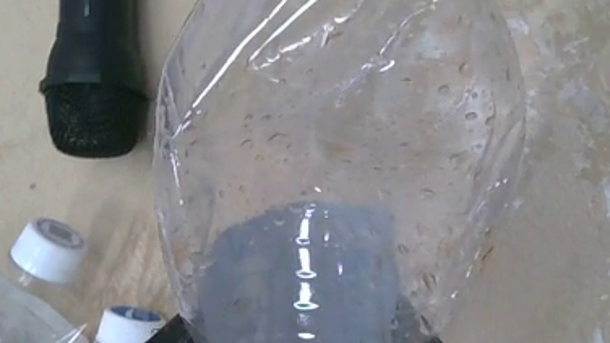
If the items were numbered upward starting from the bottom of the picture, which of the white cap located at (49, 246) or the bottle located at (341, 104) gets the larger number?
the bottle
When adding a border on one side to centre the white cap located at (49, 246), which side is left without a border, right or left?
right
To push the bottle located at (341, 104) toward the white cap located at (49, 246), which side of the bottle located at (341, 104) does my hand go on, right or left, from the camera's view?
right
